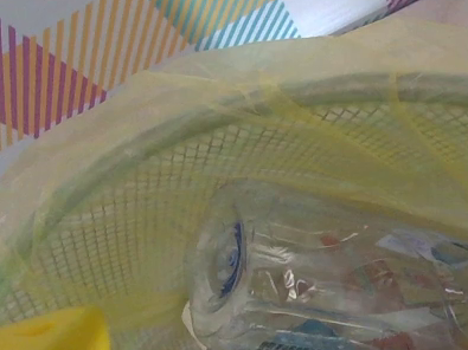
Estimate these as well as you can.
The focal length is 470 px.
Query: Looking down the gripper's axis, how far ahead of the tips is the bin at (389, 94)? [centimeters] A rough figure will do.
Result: 4 cm.
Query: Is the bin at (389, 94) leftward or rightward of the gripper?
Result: Right.
